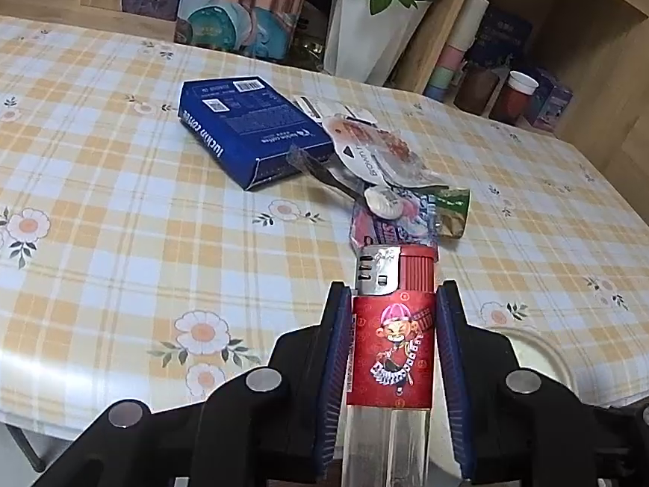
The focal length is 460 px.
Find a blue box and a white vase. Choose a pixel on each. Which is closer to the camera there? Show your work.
Blue box: pixel (243, 131), depth ~ 44.3 cm
White vase: pixel (375, 37), depth ~ 76.7 cm
Compare the depths: 44.3 < 76.7
Answer: blue box
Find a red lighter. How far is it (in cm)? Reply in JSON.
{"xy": [389, 377], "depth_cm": 10.5}
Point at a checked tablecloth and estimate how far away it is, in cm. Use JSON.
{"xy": [43, 157], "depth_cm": 34.6}
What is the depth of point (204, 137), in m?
0.42
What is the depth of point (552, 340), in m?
0.42
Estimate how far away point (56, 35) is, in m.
0.53
